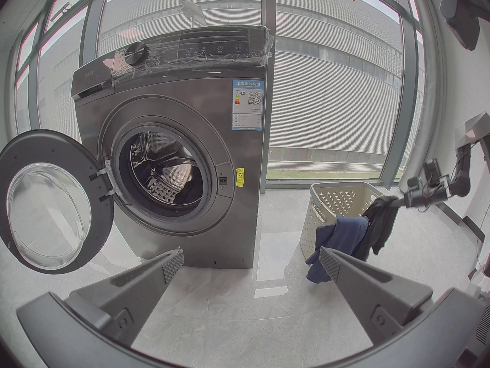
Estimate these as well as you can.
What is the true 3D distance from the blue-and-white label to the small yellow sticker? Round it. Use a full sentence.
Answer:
In the real scene, the blue-and-white label and the small yellow sticker are separated by 7 inches, point to point.
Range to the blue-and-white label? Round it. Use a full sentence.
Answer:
From where the picture was taken, the blue-and-white label is about 12 inches away.
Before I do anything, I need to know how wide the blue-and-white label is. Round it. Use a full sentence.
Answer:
To fit around the blue-and-white label, the fingers should spread 3 inches.
